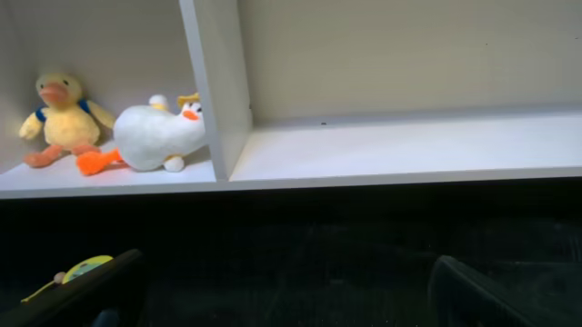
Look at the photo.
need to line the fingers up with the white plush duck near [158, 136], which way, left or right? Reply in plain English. To line up with the white plush duck near [158, 136], the gripper must shift left.
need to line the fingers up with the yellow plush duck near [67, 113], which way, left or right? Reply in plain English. To line up with the yellow plush duck near [67, 113], the gripper must shift left.
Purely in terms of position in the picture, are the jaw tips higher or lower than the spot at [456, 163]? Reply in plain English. In the picture, the jaw tips appear lower than the spot at [456, 163].
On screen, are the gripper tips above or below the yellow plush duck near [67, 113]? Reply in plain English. In the photo, the gripper tips are below the yellow plush duck near [67, 113].
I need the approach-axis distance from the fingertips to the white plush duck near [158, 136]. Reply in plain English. The approach-axis offset between the TCP and the white plush duck near [158, 136] is 22.8 cm.
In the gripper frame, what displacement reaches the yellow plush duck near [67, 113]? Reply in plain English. The TCP reaches the yellow plush duck near [67, 113] after a tool-frame translation of 31.2 cm to the left, 5.6 cm down and 31.4 cm forward.
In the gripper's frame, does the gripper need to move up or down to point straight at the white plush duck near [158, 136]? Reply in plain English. To aim directly at the white plush duck near [158, 136], the end effector must shift, in its own frame, down.
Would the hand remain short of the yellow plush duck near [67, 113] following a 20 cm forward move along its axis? Yep.
